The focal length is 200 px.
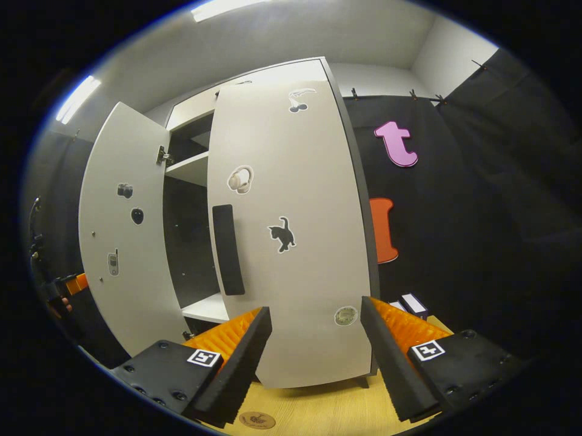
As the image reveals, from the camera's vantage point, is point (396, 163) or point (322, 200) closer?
point (322, 200)

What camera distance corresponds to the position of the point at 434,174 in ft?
2.304

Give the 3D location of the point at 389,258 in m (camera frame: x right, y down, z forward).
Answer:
(0.426, 0.199, 0.749)

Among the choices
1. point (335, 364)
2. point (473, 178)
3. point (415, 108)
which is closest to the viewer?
point (335, 364)

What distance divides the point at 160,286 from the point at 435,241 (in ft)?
3.415

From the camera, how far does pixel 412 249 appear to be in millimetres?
716

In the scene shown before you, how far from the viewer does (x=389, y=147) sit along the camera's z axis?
78.2 cm

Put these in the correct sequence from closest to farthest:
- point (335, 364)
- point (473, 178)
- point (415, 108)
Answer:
point (335, 364) → point (473, 178) → point (415, 108)

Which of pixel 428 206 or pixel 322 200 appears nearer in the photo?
pixel 322 200

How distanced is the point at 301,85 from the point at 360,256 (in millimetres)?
484

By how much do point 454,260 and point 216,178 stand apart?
980mm

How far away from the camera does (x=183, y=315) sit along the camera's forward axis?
0.463 metres

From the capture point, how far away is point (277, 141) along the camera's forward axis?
1.238 feet

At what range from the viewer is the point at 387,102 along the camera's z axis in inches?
32.12

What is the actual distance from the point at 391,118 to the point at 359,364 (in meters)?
1.157

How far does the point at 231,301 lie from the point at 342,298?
0.228m

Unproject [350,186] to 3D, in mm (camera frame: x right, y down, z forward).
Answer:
(108, -66, 339)

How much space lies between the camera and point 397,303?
20.64 inches

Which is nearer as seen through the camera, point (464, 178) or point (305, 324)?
point (305, 324)

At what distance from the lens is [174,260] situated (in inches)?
20.05

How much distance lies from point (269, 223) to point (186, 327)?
485 millimetres

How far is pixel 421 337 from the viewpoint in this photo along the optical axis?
67 mm

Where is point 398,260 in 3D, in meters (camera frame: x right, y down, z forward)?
(0.465, 0.208, 0.733)
